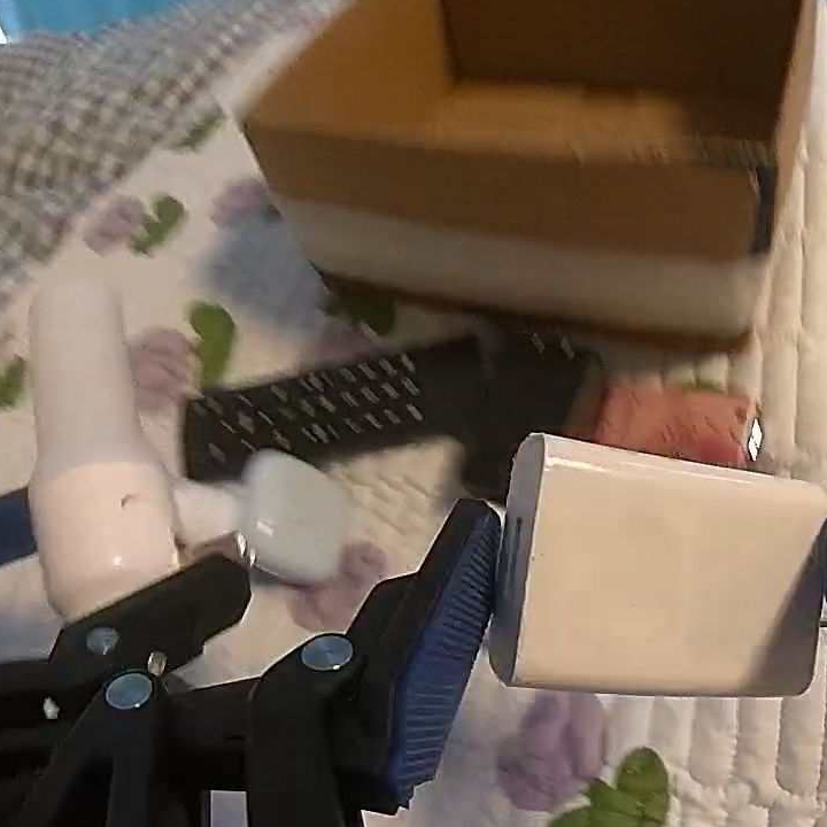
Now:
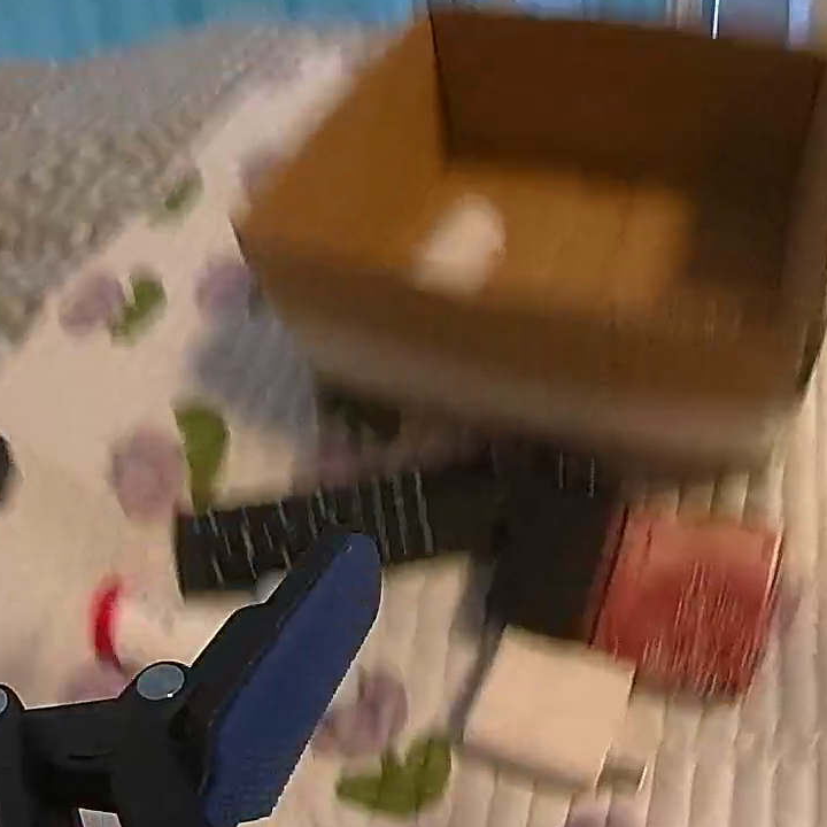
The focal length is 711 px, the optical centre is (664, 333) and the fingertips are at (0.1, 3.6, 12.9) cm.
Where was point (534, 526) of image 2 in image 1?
[511, 398]
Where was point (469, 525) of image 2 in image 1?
[452, 401]
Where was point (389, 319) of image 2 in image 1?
[383, 201]
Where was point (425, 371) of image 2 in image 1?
[414, 249]
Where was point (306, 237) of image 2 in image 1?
[308, 122]
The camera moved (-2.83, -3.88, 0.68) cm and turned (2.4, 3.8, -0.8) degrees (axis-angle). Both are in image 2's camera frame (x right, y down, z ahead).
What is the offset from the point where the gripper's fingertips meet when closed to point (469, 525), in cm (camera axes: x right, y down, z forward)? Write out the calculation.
Match in image 1: (452, 401)
Lens distortion: too large to triangulate
Depth: about 27.1 cm
Right of the camera: about -7.8 cm
Down from the camera: about 7.7 cm
Offset = (right, down, depth) - fingertips = (-7.8, 7.7, 27.1) - (0.1, 3.6, 12.9) = (-7.9, 4.1, 14.2) cm
Would the fingertips close on that exact spot? no
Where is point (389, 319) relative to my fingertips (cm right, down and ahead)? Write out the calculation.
Match in image 1: (383, 201)
Lens distortion: too large to triangulate
Depth: about 23.8 cm
Right of the camera: about -9.7 cm
Down from the camera: about -0.5 cm
Offset = (right, down, depth) - fingertips = (-9.7, -0.5, 23.8) - (0.1, 3.6, 12.9) = (-9.8, -4.1, 10.9) cm
Would the fingertips close on that exact spot? no
